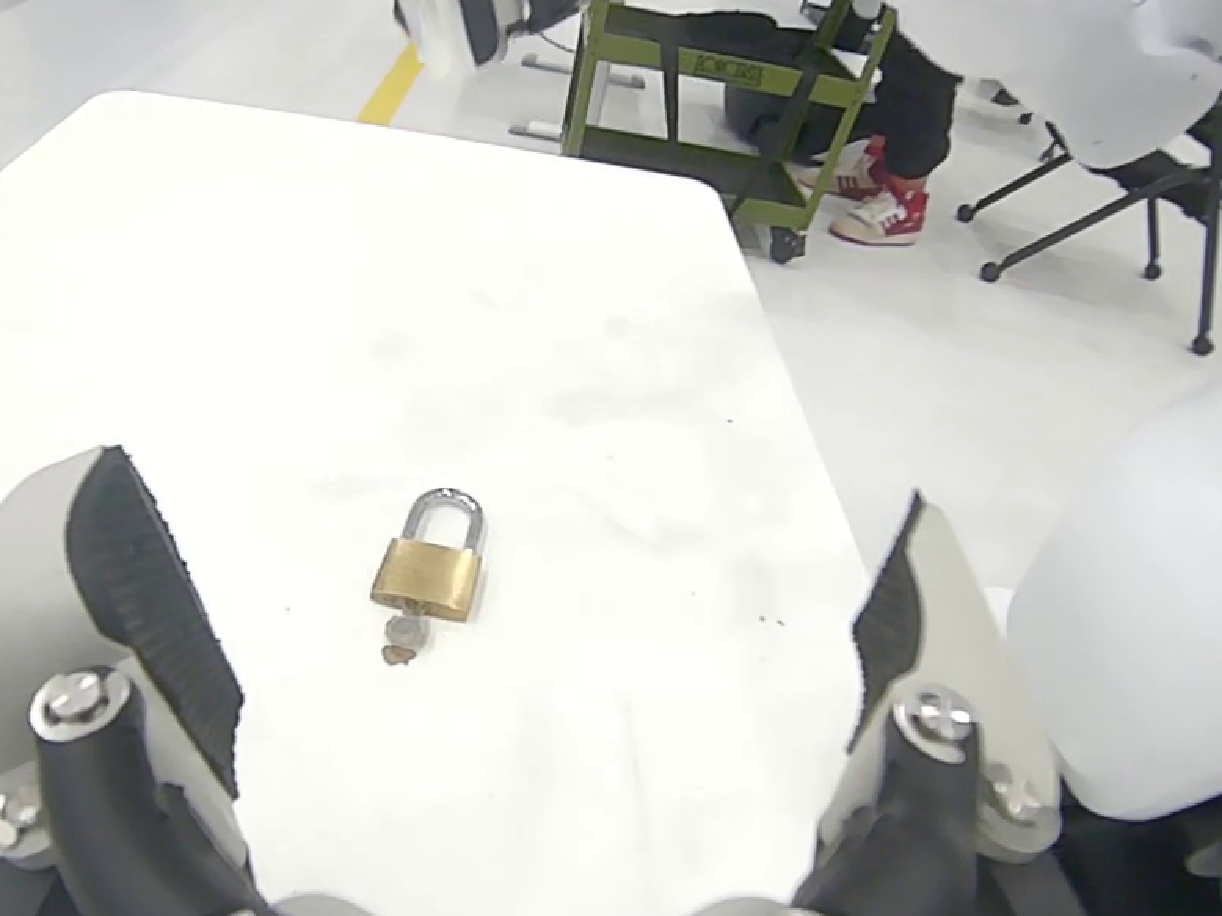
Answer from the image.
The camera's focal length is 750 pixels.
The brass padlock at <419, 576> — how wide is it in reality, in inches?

1.6 in.

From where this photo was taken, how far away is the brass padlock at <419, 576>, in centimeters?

33.8 cm.

